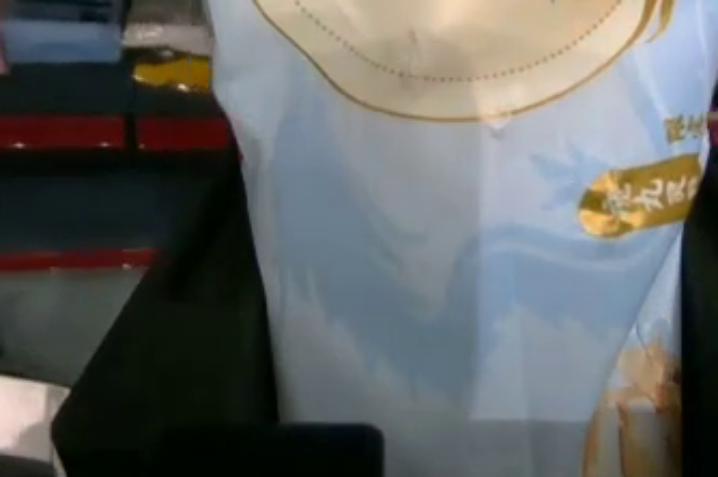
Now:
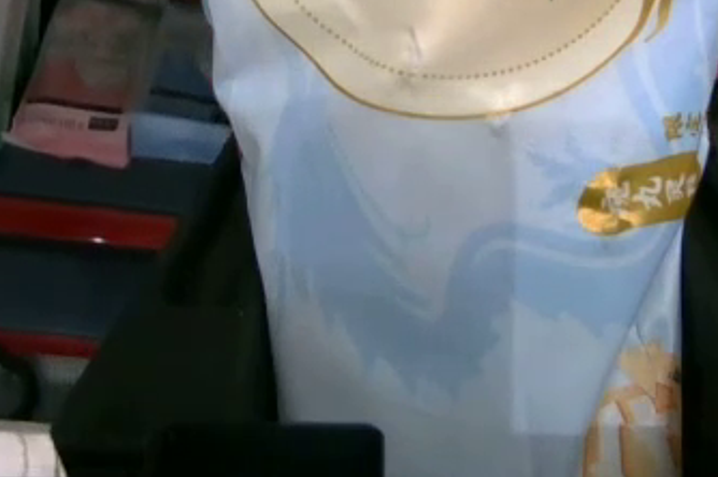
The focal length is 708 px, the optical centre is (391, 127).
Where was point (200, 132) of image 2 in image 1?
[75, 32]
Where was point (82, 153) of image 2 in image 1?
out of view
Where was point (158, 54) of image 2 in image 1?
out of view
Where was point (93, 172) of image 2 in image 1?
out of view
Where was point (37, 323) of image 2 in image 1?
out of view
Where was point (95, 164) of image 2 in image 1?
out of view
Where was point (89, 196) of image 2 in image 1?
out of view
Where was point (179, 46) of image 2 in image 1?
out of view
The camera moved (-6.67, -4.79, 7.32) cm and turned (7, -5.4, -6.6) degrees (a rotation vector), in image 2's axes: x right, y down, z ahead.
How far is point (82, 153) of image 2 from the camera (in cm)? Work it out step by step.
Match in image 1: out of view, so can't triangulate
Estimated depth ≈ 71.7 cm
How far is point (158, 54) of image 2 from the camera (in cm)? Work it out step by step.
Match in image 1: out of view, so can't triangulate
Estimated depth ≈ 75.9 cm
